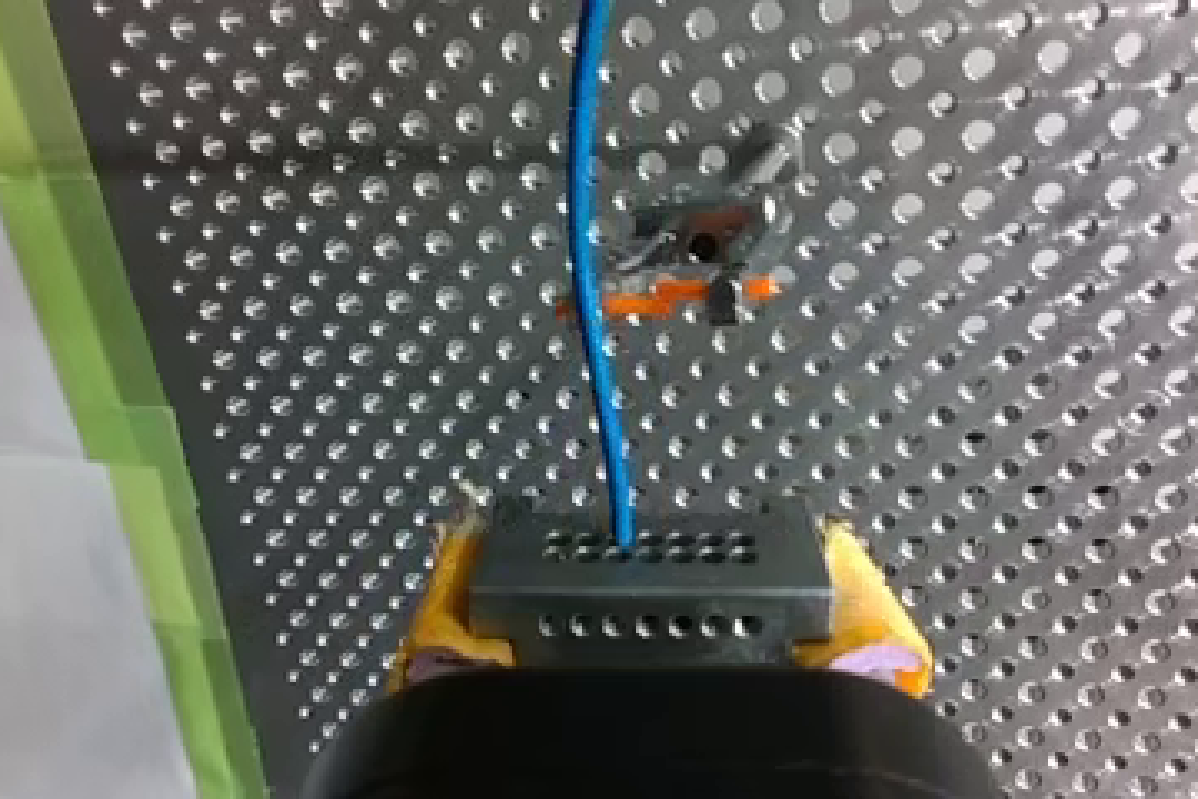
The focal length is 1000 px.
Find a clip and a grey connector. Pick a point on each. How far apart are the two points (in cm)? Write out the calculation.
Clip: pixel (697, 234), depth ~ 20.7 cm
Grey connector: pixel (647, 567), depth ~ 11.5 cm
Gap in the image plane ~ 5.7 cm
Depth gap = 20.7 - 11.5 = 9.2 cm
Distance = sqrt(gap in the image plane**2 + depth gap**2) = sqrt(5.7**2 + 9.2**2) = 10.8 cm
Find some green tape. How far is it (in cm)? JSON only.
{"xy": [58, 334], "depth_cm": 41.2}
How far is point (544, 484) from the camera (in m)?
0.383
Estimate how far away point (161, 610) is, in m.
0.460
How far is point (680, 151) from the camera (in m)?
0.321
